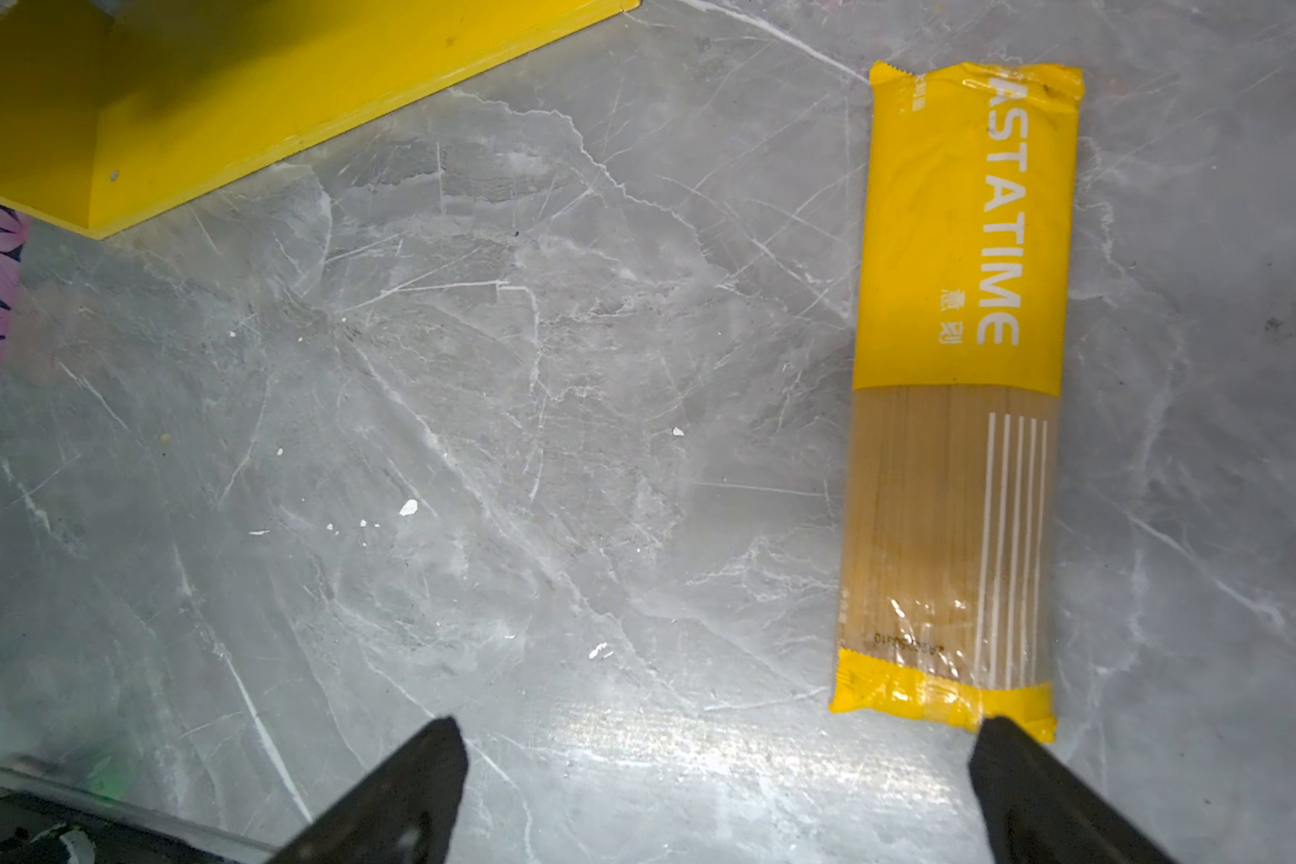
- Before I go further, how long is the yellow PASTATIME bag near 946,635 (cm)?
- Maybe 25.7 cm.
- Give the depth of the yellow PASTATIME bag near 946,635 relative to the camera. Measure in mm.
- It's roughly 199 mm from the lens.
